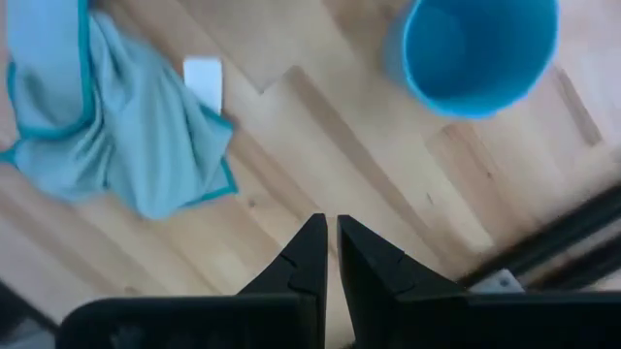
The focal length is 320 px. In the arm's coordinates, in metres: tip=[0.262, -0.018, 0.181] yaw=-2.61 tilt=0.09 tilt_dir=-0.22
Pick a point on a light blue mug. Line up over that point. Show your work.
Light blue mug: pixel (476, 53)
Where the gripper would land: (335, 132)
Gap right in the picture: about 0.112 m
Gap up in the picture: about 0.068 m
Picture right, in the arm's axes = (cos(yaw), sin(yaw)) = (cos(-2.61), sin(-2.61)) = (-0.862, -0.507)
Picture up, in the arm's axes = (-sin(yaw), cos(yaw)) = (0.507, -0.862)
Move = gap right * picture right + gap up * picture up = 0.112 * (-0.862, -0.507) + 0.068 * (0.507, -0.862) = (-0.062, -0.115) m
Goal = tip + move = (0.262, -0.018) + (-0.062, -0.115) = (0.200, -0.133) m
Length of the move = sqrt((-0.062)^2 + (-0.115)^2) = 0.131 m
Already lined up (within 0.02 m)? 0.131 >= 0.02, so no
